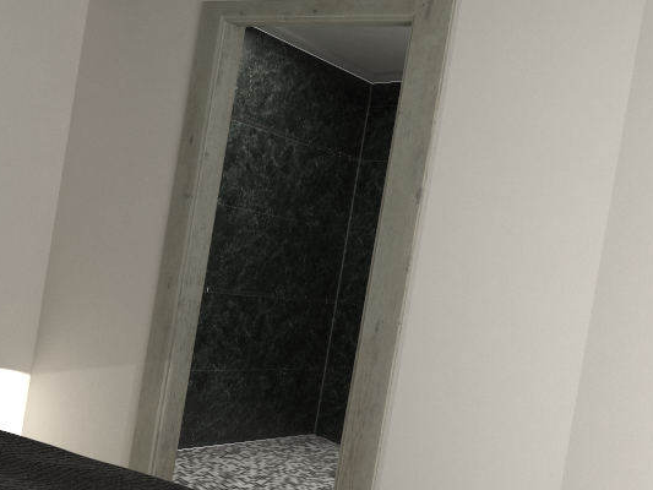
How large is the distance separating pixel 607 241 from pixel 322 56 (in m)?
4.22

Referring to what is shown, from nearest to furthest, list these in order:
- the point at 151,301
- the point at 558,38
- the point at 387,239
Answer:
the point at 558,38 < the point at 387,239 < the point at 151,301

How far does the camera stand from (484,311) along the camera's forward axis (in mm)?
4092

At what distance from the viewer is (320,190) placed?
26.4ft

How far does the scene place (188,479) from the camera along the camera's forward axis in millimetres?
6221

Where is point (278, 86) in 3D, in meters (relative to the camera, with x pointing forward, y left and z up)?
(7.43, 0.31, 1.08)

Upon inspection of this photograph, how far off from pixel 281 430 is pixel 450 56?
4.40 metres

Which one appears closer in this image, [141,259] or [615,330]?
[615,330]

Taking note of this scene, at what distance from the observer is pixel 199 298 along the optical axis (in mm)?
5259

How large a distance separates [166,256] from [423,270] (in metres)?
1.52

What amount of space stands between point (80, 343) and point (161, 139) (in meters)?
1.15

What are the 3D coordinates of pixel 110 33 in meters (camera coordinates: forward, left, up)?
(5.73, 1.11, 1.09)

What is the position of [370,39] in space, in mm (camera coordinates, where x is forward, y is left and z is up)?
(6984, -294, 1318)

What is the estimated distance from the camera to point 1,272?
18.5 ft

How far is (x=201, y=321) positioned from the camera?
705cm

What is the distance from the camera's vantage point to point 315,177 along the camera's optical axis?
7961mm

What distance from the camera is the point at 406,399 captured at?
4.23m

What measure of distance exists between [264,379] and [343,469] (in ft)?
11.2

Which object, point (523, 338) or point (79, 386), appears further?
point (79, 386)

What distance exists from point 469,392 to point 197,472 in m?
2.83

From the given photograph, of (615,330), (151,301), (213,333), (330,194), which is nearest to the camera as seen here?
(615,330)

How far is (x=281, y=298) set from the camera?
780cm

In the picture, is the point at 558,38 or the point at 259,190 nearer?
the point at 558,38
